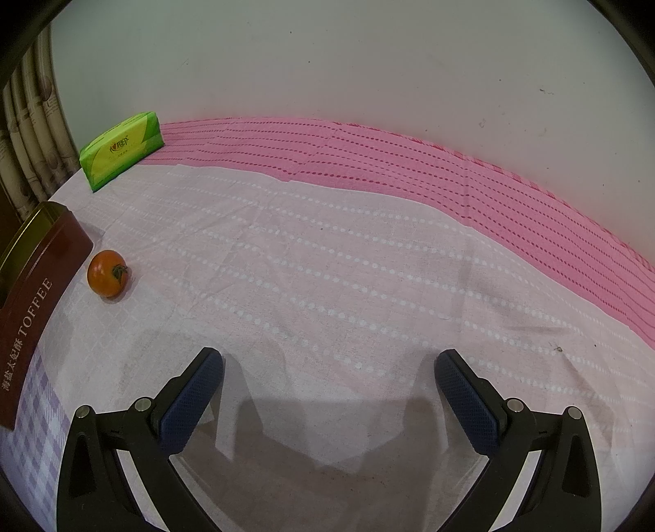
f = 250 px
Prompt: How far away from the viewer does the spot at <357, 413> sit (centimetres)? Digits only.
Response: 9.5

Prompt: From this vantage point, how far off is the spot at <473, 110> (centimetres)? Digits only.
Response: 19.5

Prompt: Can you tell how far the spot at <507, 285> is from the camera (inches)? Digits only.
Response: 5.0

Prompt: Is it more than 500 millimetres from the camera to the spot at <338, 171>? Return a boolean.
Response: false

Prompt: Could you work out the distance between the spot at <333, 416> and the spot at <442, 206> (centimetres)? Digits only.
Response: 16.3

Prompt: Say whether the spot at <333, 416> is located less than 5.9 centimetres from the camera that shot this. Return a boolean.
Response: false

